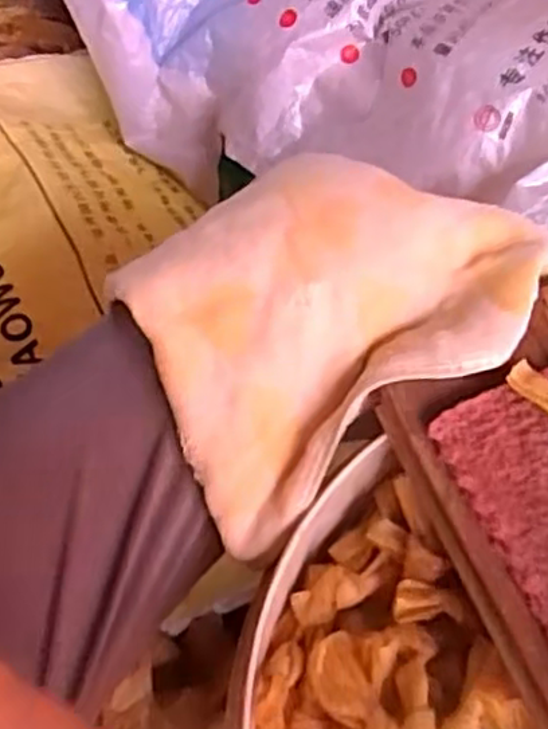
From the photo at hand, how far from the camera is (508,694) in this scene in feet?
1.20

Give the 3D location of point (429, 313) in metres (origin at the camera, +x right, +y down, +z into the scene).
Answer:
(0.074, -0.026, 0.409)

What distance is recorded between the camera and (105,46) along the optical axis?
69.0 centimetres

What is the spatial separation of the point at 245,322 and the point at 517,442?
128 mm

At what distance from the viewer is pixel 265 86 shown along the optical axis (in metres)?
0.67

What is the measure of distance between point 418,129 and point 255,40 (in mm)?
157

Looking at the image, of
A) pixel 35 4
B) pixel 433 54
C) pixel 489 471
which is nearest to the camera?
pixel 489 471

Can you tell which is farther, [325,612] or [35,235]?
[35,235]

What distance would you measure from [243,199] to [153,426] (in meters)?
0.12

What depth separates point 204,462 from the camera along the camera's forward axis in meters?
0.38

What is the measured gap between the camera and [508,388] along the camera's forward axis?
15.37 inches

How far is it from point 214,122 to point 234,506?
1.379ft

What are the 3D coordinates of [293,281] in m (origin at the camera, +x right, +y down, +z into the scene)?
(0.009, -0.038, 0.380)

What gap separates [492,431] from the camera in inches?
15.13

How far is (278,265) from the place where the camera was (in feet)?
1.25

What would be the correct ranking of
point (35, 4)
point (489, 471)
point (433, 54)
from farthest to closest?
point (35, 4) → point (433, 54) → point (489, 471)

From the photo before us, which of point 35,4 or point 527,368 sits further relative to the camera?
point 35,4

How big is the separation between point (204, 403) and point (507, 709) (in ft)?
0.55

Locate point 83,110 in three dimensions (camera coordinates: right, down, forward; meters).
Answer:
(-0.175, -0.234, 0.755)

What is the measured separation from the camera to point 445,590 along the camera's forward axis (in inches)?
16.25

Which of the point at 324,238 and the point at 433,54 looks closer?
the point at 324,238

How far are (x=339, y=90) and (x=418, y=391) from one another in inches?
14.31

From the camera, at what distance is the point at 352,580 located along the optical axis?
409 mm
